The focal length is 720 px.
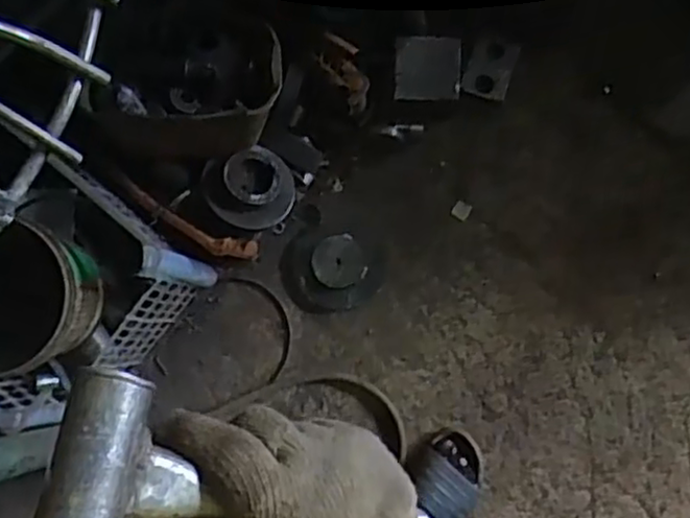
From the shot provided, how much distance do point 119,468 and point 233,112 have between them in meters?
0.778

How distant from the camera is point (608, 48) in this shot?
43.91 inches

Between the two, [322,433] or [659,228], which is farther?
[659,228]

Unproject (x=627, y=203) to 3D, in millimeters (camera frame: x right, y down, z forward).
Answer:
(439, -87, 1111)

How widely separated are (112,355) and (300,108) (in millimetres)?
455

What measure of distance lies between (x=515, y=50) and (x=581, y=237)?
1.017 ft

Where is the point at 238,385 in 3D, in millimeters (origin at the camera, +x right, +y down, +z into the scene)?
(-170, 202, 1154)

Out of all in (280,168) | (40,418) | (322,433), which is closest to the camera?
(322,433)

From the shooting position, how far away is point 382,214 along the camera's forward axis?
113.5 centimetres

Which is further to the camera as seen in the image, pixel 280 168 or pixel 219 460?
pixel 280 168

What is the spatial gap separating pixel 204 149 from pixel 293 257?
8.95 inches

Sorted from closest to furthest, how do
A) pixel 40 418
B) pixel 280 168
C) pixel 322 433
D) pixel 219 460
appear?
pixel 219 460 < pixel 322 433 < pixel 40 418 < pixel 280 168

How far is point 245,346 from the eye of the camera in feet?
3.797

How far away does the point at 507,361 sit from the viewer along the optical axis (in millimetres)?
1117

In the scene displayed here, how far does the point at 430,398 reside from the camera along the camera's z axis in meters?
1.125

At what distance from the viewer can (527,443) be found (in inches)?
43.57

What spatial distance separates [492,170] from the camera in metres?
1.138

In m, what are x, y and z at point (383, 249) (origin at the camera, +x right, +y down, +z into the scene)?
(0.061, -0.016, 1.139)

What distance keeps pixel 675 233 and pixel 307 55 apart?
0.623 m

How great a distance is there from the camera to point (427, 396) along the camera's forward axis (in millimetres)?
1126

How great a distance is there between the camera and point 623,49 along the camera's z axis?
1109 millimetres

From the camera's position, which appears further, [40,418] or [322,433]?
[40,418]

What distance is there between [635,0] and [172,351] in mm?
903
